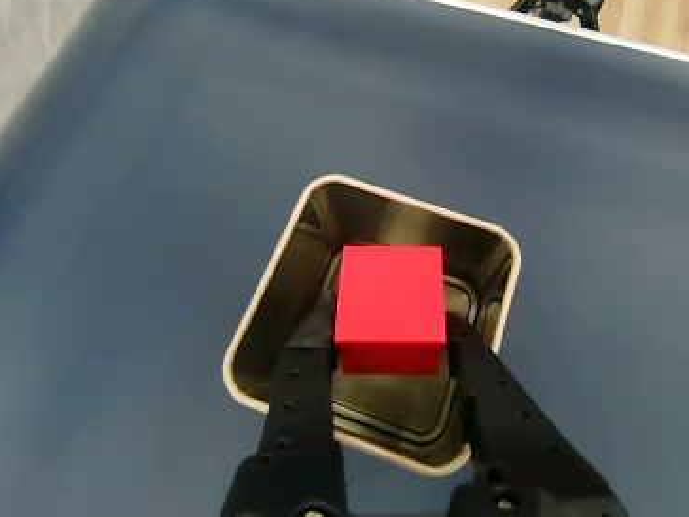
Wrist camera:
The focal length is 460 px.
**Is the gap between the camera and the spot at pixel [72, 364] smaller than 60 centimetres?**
Yes

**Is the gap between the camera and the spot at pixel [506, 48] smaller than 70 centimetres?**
Yes

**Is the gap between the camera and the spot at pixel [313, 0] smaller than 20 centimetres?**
No

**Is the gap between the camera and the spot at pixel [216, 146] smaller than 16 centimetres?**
No

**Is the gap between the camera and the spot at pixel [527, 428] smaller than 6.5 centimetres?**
No

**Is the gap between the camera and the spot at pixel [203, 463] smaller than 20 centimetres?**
No

